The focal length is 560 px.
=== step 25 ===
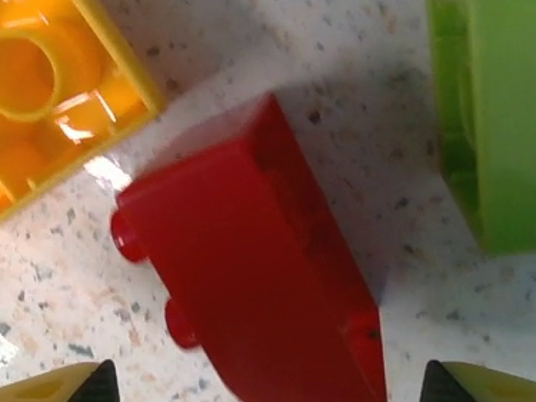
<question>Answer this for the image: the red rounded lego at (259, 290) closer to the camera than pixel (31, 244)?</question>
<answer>Yes</answer>
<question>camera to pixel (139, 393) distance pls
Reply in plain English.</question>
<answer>From the viewpoint of this photo, pixel (139, 393) is 124 mm away.</answer>
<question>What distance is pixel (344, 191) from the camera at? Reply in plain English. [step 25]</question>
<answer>Judging by eye, pixel (344, 191) is 100 mm from the camera.</answer>
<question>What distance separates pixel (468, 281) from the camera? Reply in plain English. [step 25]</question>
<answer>In camera coordinates, pixel (468, 281) has a depth of 104 mm.</answer>
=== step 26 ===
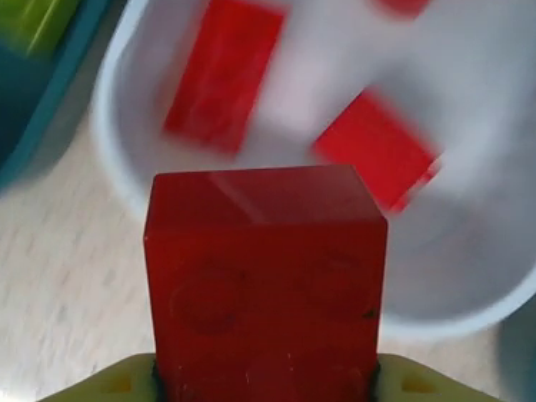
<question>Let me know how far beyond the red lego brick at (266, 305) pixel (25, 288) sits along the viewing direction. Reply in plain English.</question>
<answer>The distance from the camera to pixel (25, 288) exceeds that to the red lego brick at (266, 305) by 178 mm.</answer>
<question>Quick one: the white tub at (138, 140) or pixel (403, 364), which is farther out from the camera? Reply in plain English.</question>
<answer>Measured from the camera, the farther of pixel (403, 364) and the white tub at (138, 140) is the white tub at (138, 140).</answer>
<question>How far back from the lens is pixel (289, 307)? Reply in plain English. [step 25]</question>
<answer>Pixel (289, 307) lies at roughly 75 mm from the camera.</answer>
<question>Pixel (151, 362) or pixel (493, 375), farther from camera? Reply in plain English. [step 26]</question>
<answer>Of the pair pixel (151, 362) and pixel (493, 375), the one farther out is pixel (493, 375).</answer>
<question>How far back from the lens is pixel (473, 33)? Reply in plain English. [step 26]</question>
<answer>Pixel (473, 33) appears at a camera distance of 241 mm.</answer>
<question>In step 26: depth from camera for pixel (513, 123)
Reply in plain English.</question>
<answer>The depth at pixel (513, 123) is 242 mm.</answer>
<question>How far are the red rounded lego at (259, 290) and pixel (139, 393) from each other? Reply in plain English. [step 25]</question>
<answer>The real-world distance between the red rounded lego at (259, 290) and pixel (139, 393) is approximately 65 mm.</answer>
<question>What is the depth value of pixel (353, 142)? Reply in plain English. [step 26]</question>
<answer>The range from the camera to pixel (353, 142) is 214 mm.</answer>
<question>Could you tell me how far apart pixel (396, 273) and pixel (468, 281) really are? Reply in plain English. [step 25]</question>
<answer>The distance of pixel (396, 273) from pixel (468, 281) is about 13 mm.</answer>
